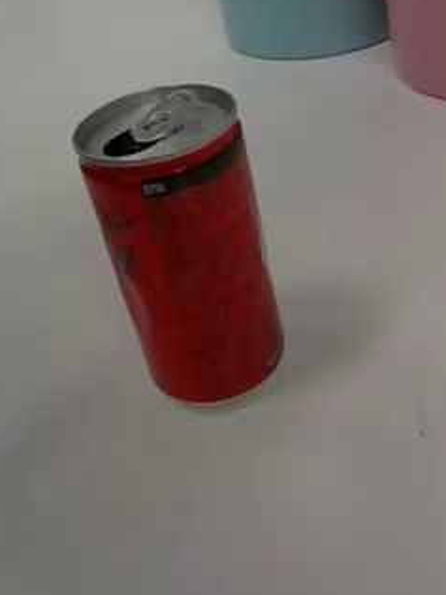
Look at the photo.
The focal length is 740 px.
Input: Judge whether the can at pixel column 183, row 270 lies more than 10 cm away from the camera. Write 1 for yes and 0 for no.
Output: 1
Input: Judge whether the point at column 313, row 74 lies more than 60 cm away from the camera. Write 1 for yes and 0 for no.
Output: 0
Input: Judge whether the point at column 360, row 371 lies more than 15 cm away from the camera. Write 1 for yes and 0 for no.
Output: 1
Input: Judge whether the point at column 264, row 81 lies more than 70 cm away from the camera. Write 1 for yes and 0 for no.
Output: 0
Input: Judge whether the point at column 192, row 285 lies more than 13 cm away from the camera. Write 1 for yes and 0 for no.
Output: 1
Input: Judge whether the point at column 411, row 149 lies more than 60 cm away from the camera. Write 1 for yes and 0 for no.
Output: 0
